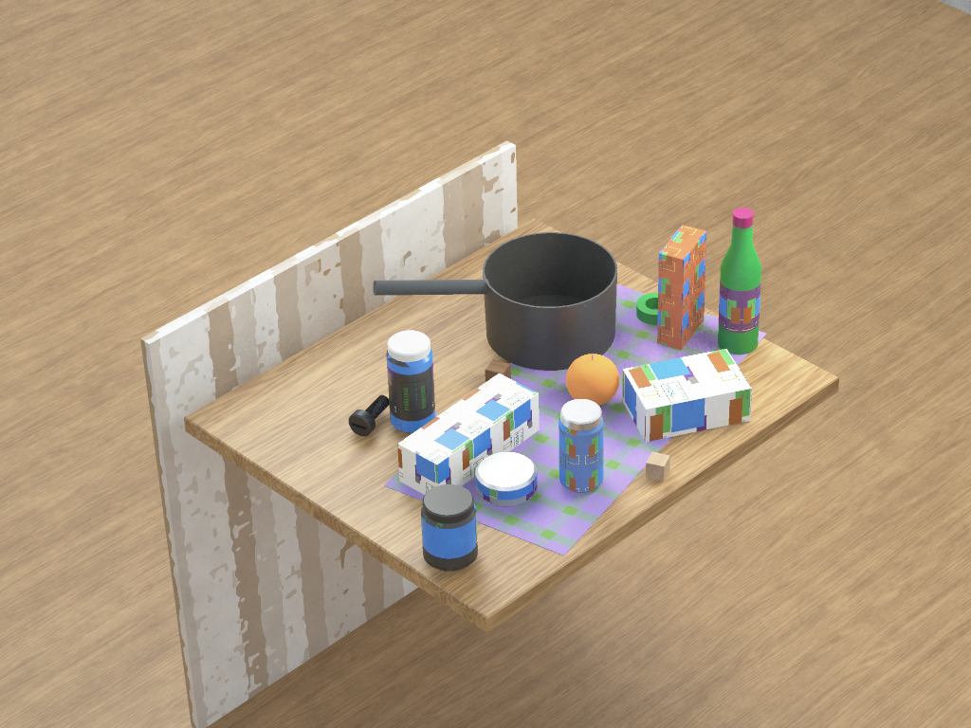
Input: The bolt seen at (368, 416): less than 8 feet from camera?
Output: No.
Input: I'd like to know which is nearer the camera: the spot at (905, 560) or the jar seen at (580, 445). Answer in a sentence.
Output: In the comparison between the spot at (905, 560) and the jar seen at (580, 445), the closer to the camera is the jar seen at (580, 445).
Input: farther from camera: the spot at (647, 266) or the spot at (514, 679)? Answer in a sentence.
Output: Of the two, the spot at (647, 266) and the spot at (514, 679), the farther is the spot at (647, 266).
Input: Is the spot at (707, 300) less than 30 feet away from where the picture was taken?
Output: Yes.
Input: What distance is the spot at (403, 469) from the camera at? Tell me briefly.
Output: The spot at (403, 469) sits 11.5 feet from the camera.
